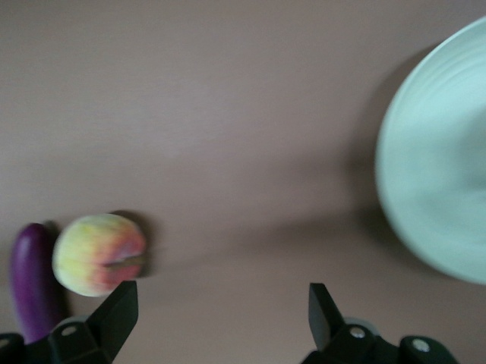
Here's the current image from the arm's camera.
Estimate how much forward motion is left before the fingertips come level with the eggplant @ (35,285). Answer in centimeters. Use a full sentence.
Along where the gripper points, the separation between its tips and the eggplant @ (35,285) is 14.4 centimeters.

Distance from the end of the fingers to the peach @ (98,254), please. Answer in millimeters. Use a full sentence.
Measured at the fingertips, my distance to the peach @ (98,254) is 153 millimeters.

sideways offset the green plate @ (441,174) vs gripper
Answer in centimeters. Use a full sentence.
Measured sideways from the fingers, the position of the green plate @ (441,174) is 19.3 centimeters right.

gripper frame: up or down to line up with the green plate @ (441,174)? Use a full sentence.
In the gripper's own frame, the vertical direction toward the green plate @ (441,174) is up.

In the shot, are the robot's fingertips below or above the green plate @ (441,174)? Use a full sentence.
In the shot, the robot's fingertips are below the green plate @ (441,174).

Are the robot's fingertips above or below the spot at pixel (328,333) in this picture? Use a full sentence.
In the picture, the robot's fingertips are above the spot at pixel (328,333).

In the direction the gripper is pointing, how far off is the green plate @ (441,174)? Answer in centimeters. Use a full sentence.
The gripper's remaining advance to be level with the green plate @ (441,174) is 11.0 centimeters.

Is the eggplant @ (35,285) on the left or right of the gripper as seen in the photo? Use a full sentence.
In the photo, the eggplant @ (35,285) is found to the left of the gripper.

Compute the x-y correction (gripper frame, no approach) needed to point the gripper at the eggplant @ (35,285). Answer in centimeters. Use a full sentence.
To line the gripper up with the eggplant @ (35,285) in its own frame, it should move 21.3 centimeters left and 6.8 centimeters down.

